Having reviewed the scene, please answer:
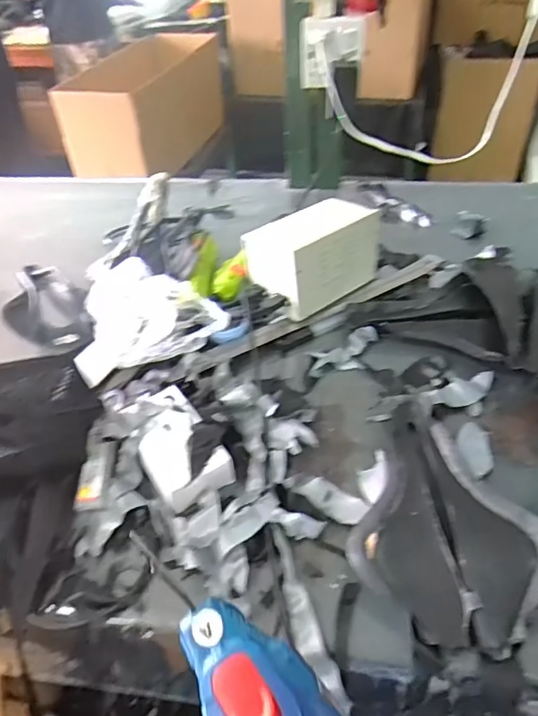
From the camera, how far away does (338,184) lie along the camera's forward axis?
1.004m

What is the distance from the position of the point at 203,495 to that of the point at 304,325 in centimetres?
26.9

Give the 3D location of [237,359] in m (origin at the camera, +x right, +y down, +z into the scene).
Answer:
(-0.036, 0.002, 0.610)

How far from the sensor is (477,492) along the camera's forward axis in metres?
0.459

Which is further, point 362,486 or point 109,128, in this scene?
point 109,128

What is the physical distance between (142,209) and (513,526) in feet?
2.161

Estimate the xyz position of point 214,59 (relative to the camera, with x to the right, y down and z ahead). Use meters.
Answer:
(-0.223, -1.226, 2.161)

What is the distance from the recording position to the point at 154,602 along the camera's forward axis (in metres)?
0.418

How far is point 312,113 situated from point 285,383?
53.0 cm

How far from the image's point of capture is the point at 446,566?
0.408 meters

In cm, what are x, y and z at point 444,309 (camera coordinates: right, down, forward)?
(22.0, -6.1, 65.9)

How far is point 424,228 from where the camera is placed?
0.851m

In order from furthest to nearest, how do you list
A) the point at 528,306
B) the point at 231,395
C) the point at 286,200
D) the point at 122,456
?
the point at 286,200, the point at 528,306, the point at 231,395, the point at 122,456

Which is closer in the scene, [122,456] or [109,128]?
[122,456]

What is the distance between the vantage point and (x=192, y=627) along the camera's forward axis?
0.561 ft

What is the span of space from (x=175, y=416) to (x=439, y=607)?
28.7cm

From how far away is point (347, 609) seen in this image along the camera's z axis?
0.408m

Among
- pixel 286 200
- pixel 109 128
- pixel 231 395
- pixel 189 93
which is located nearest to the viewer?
pixel 231 395

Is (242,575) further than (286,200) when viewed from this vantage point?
No

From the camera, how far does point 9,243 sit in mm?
939

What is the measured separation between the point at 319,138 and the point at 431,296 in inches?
15.90

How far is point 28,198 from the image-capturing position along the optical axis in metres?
1.061

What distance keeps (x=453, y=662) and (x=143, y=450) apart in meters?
0.308
